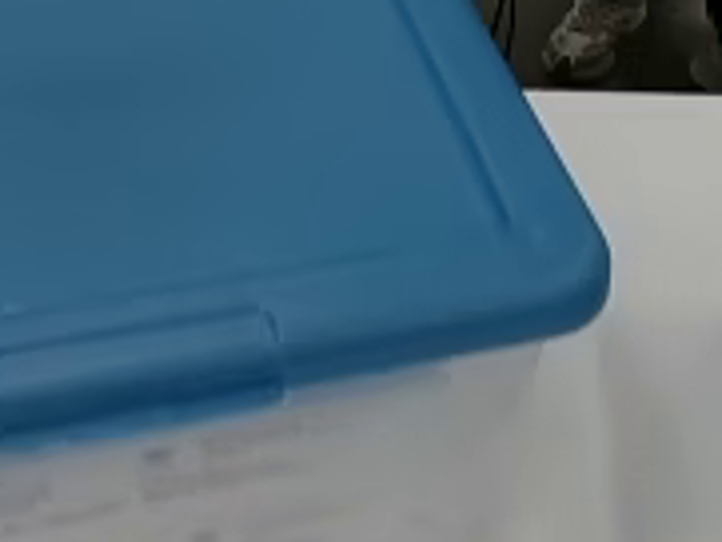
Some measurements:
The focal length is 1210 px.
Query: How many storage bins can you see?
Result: Just one.
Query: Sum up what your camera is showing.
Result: It's a close, blurry view of one corner of a pale plastic container with a blue lid, with a white surface beside it.
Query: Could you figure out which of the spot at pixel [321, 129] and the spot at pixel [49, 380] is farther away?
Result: The spot at pixel [321, 129]
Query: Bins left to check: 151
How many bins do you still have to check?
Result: 151 bins.
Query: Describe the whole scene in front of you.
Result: A plastic container with a blue lid fills most of the view, and its lower part looks pale and cloudy with some faint markings. It sits against a plain white surface. A dark area with some blurry, unclear shapes is visible at the top right.
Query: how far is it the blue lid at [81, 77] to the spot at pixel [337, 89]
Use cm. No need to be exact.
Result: Approx. 10 centimeters
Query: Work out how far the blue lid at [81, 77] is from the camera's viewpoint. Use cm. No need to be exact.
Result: Approx. 44 centimeters
